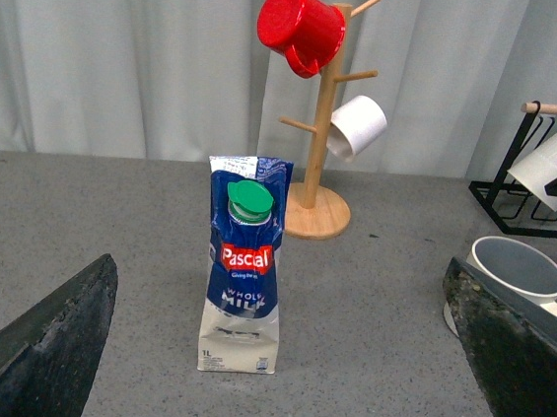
The cup located at (299, 27) sits 0.346 m from the gripper's fingertips.
